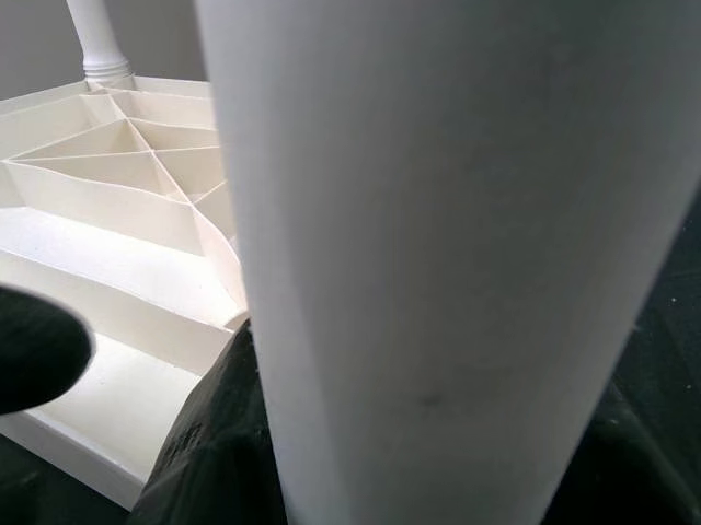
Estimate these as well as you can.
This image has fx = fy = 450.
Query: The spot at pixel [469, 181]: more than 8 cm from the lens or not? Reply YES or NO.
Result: NO.
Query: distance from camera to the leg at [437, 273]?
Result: ~4.9 cm.
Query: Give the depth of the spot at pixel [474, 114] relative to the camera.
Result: ~4.2 cm.
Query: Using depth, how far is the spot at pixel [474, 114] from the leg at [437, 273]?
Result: ~1.7 cm.
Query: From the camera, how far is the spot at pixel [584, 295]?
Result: ~5.1 cm.
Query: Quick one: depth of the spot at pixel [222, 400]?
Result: ~6.2 cm.
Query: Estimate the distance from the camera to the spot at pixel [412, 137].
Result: ~4.4 cm.
